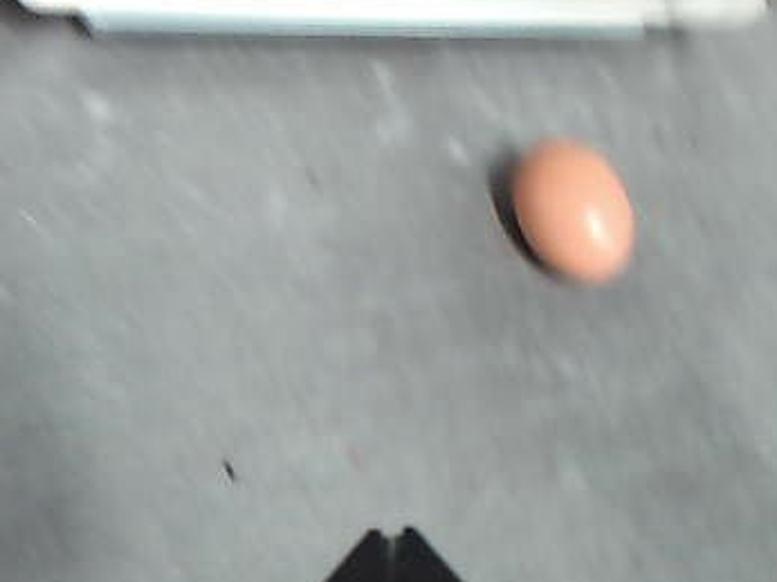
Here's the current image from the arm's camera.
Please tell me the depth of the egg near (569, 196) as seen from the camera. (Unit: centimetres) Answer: 41.1
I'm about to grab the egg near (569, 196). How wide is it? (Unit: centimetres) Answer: 4.7
